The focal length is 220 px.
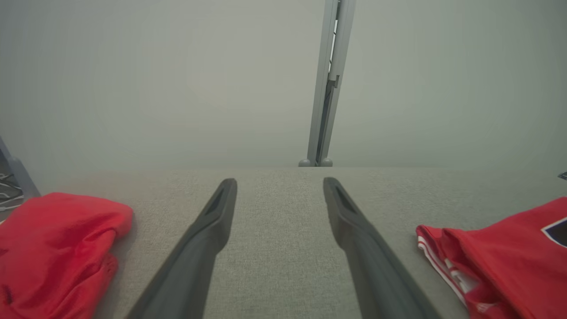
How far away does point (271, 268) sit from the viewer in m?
0.218

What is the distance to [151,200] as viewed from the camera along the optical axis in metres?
0.314

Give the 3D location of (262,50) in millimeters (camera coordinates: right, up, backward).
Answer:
(-53, 307, -557)

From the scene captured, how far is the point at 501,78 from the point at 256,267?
86.6cm

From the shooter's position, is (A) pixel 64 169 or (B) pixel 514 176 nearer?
(B) pixel 514 176

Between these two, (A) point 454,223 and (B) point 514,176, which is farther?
(B) point 514,176

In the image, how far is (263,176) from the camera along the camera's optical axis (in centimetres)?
38.8

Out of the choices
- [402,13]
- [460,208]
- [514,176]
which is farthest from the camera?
[402,13]

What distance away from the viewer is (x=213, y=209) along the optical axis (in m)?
0.085

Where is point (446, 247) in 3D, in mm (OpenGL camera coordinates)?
(161, -77, -208)

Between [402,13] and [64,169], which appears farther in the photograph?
[64,169]

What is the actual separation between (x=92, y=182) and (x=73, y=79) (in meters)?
0.411

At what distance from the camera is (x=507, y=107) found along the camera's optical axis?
658 mm

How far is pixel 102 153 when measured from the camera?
2.226ft

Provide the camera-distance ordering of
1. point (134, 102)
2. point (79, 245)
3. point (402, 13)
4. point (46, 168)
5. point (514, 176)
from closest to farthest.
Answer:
point (79, 245)
point (514, 176)
point (402, 13)
point (134, 102)
point (46, 168)

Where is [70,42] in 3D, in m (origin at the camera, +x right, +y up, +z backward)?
(-0.537, 0.319, -0.519)

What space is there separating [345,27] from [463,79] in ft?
1.263

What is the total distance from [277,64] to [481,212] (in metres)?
0.533

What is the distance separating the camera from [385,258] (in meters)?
0.064

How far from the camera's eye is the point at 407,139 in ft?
2.337

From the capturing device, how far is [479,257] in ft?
0.628

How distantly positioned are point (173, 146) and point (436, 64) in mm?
812

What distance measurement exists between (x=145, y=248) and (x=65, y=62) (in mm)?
636
